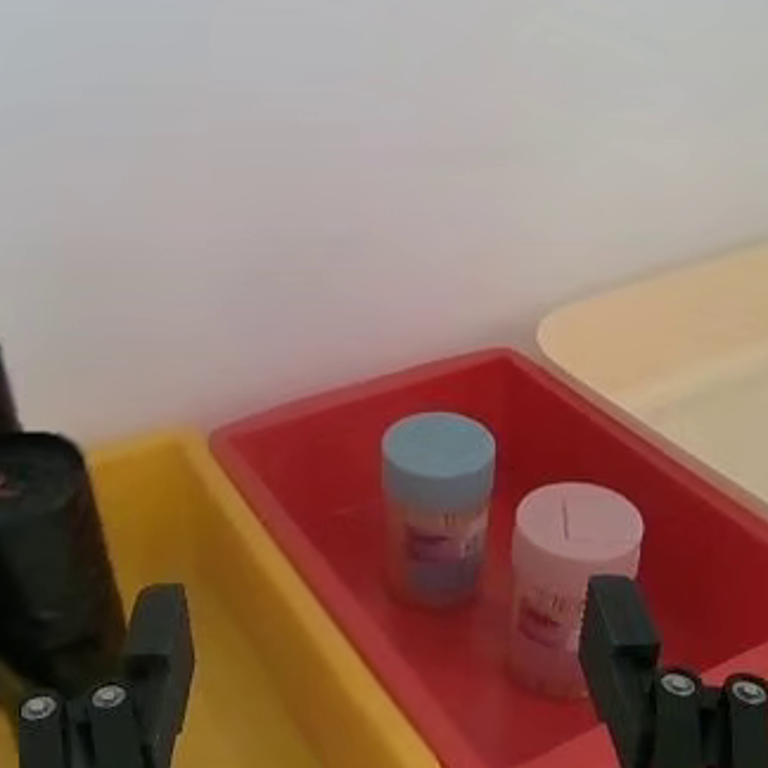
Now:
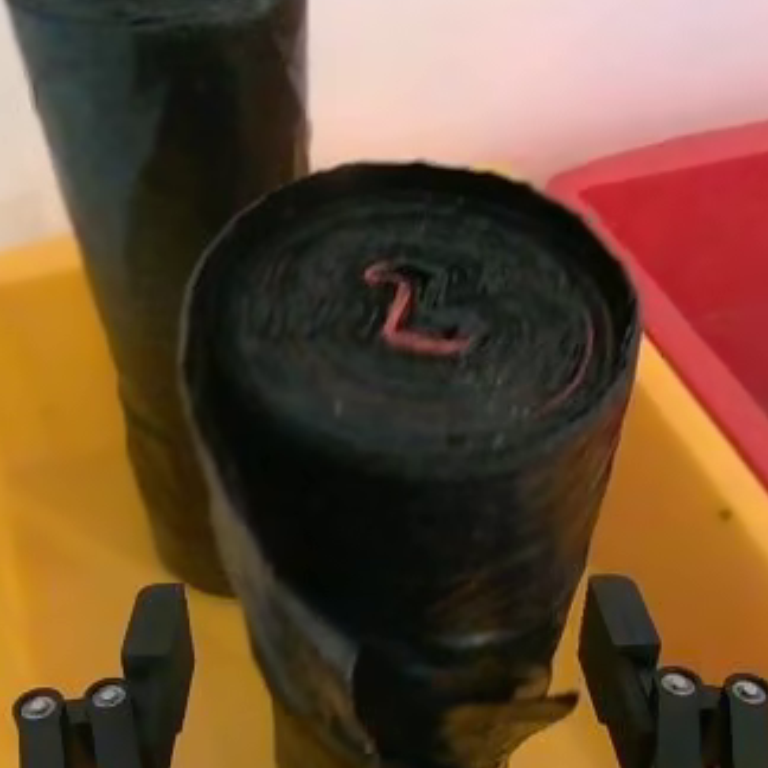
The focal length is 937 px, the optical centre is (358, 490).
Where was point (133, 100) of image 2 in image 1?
out of view
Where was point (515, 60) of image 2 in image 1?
[188, 368]
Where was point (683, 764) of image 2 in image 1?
on the gripper
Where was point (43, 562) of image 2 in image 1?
out of view
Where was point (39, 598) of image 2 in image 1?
out of view
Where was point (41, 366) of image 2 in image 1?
out of view
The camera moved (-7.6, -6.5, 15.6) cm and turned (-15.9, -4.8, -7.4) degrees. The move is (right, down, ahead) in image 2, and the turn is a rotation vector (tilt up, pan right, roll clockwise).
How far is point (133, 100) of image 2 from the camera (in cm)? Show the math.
Match in image 1: out of view, so can't triangulate
Estimated depth ≈ 14.2 cm
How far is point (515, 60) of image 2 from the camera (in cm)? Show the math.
Match in image 1: (188, 368)
Lens distortion: small
Without the rotation = (188, 368) rotated by (15.9, 4.8, 7.4) degrees = (294, 72)
Shift in x = 294 − 515 = -221 px
Pixels from centre = 294 − 358 = -64 px
Depth = (focal length × move right − pixels from centre × move ahead) ÷ shift = (937 × (-7.6) − (-64) × 15.6) ÷ (-221) = (-7121.2 − (-998.4)) ÷ (-221) = -6122.8 ÷ (-221) = 27.7 cm
